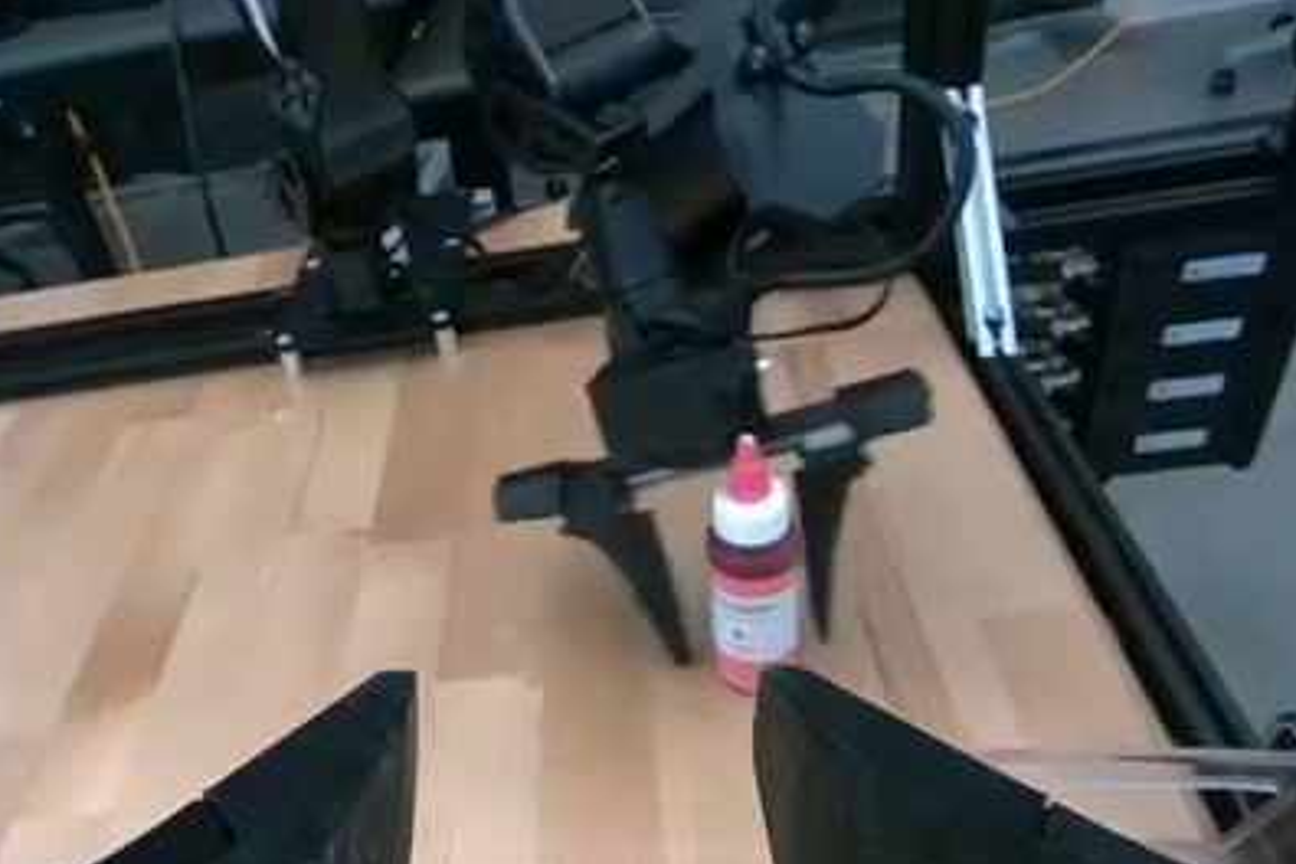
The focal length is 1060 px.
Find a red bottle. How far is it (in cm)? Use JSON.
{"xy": [757, 544], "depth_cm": 39.0}
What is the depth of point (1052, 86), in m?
2.844
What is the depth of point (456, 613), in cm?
51.2
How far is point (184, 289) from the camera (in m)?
0.838
